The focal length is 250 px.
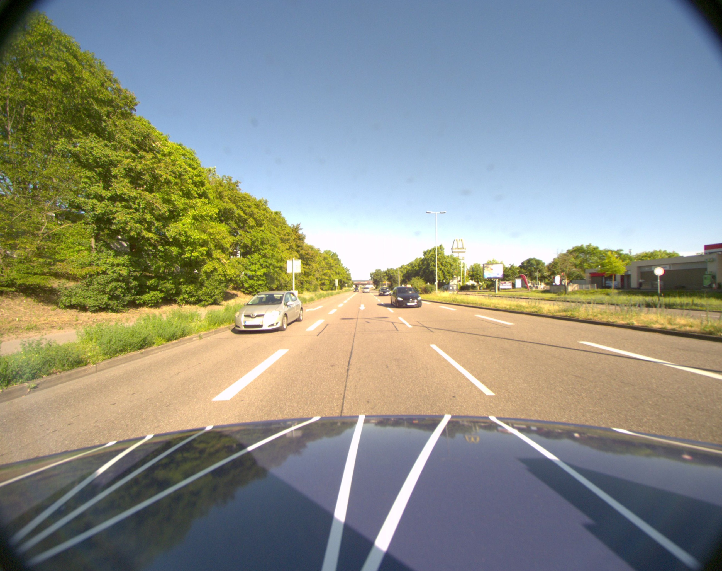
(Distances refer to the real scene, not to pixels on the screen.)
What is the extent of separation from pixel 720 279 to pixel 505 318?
39.7 meters

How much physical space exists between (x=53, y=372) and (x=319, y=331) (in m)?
6.44

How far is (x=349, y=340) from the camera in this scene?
8.04 metres

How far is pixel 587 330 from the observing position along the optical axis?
857 cm

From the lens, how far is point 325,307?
71.9ft

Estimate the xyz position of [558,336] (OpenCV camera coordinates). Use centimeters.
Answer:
(611, 148, 789)

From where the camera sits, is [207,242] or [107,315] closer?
[107,315]

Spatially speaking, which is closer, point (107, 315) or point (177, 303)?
point (107, 315)

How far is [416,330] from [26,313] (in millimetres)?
13509

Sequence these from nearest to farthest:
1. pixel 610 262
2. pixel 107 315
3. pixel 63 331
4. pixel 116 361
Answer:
1. pixel 116 361
2. pixel 63 331
3. pixel 107 315
4. pixel 610 262

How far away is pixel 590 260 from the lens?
6362 cm

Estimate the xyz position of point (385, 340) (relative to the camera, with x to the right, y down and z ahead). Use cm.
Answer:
(71, 162, 791)

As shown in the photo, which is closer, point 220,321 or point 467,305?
point 220,321

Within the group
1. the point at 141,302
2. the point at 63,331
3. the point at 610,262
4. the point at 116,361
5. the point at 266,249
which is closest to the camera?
the point at 116,361

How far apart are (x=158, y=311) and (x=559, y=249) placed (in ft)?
141

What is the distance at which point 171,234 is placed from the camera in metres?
10.7

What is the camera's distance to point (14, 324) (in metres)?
7.83

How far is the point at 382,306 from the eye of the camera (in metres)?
20.2

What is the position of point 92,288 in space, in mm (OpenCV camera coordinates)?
(-10725, 23, 10058)

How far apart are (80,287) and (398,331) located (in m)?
14.8

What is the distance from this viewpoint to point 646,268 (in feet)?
123

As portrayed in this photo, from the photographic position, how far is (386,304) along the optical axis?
2238 cm

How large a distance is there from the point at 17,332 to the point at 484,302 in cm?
2037
